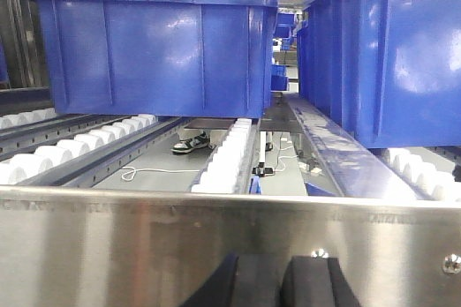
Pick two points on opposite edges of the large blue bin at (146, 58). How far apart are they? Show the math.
Real size: about 32.5 cm
Endpoints: (47, 58), (270, 58)
Size in pixels = 270 - 47 = 223 px
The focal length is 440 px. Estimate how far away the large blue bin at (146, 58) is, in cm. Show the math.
Distance = focal length * real size / size in pixels = 440 * 32.5 / 223 = 64.1 cm
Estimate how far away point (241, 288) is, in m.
0.096
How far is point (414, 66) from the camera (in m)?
0.421
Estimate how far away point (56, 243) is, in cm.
19.3
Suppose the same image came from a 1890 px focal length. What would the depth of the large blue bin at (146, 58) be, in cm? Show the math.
Distance = focal length * real size / size in pixels = 1890 * 32.5 / 223 = 275.4 cm
